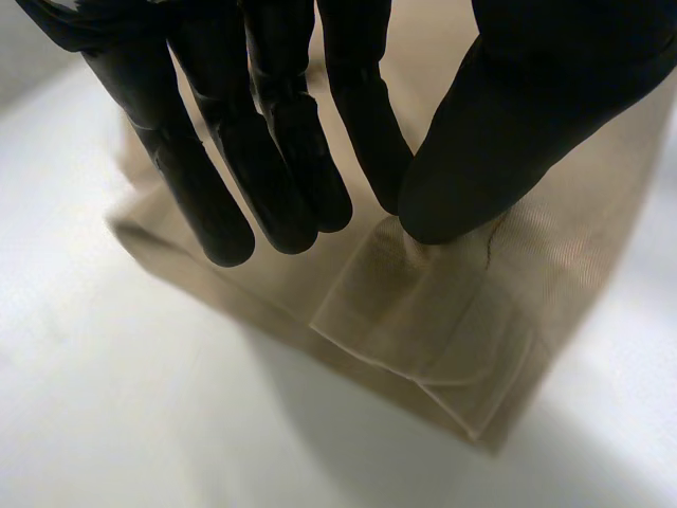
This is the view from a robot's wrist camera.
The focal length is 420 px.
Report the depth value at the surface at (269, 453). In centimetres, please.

I'd estimate 16.3 centimetres.

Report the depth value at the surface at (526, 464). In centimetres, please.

I'd estimate 15.0 centimetres.

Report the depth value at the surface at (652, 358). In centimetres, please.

I'd estimate 16.3 centimetres.

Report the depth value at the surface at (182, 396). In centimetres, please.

I'd estimate 18.7 centimetres.

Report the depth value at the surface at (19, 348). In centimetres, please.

I'd estimate 24.3 centimetres.

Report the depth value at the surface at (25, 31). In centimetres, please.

I'd estimate 60.5 centimetres.

